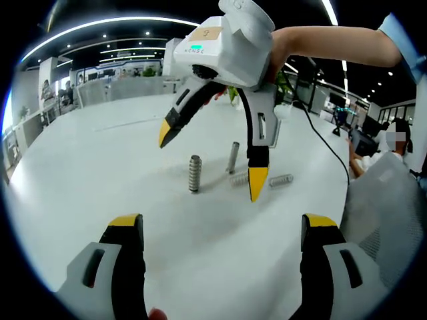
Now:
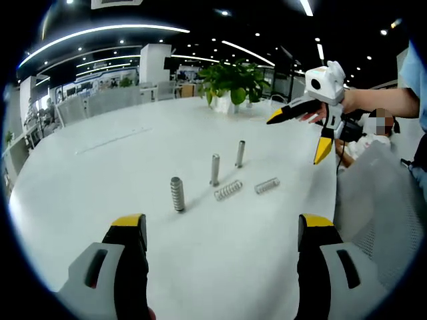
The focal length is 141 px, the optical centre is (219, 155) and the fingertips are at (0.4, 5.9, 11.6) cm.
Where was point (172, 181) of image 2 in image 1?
[192, 158]
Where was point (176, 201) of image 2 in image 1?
[192, 180]
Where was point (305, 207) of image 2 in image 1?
[314, 205]
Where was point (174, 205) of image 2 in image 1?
[189, 184]
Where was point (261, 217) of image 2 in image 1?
[271, 208]
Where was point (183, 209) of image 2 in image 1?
[197, 190]
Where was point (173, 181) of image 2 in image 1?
[193, 158]
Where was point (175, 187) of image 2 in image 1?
[194, 164]
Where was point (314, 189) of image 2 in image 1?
[325, 190]
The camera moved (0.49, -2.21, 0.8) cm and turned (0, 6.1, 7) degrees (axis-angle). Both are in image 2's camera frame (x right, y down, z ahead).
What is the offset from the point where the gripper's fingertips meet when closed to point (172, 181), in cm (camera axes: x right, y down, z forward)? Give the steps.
In image 1: (192, 158)
Lens distortion: small
Corrected for the turn = (192, 158) rotated by (0, -6.1, -7) degrees = (177, 162)
Disparity in y = 162 - 181 = -19 px
Pixels from centre = 162 - 155 = 7 px
Depth = (focal length * move down - pixels from centre * move ahead) / disparity = (141 * (-2.21) - 7 * 0.8) / (-19) = (-311.61 - 5.6) / (-19) = -317.21 / (-19) = 16.7 cm
Right of the camera ~ -5.8 cm
Down from the camera ~ 3.3 cm
Offset = (right, down, depth) - fingertips = (-5.8, 3.3, 16.7) - (0.4, 5.9, 11.6) = (-6.2, -2.6, 5.1) cm
Would closing now pinch that exact spot? no
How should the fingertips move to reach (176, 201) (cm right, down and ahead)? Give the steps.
In image 1: (192, 180)
Lens distortion: too large to triangulate
Estimated depth ~ 17.5 cm
Right of the camera ~ -5.7 cm
Down from the camera ~ 6.2 cm
Offset = (right, down, depth) - fingertips = (-5.7, 6.2, 17.5) - (0.4, 5.9, 11.6) = (-6.1, 0.3, 5.9) cm
Would closing now pinch that exact spot? no
